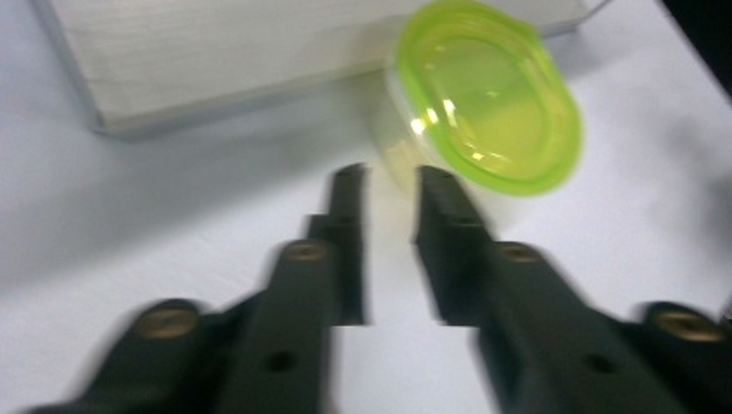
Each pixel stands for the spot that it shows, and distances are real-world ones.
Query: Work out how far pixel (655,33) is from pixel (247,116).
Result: 0.492 meters
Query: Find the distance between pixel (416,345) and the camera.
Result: 0.187 meters
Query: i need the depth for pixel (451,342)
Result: 0.196 meters
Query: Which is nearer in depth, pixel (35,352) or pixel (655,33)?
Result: pixel (35,352)
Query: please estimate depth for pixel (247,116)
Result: 0.188 meters
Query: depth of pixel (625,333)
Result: 0.061 meters
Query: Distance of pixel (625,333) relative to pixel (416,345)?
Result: 0.136 meters
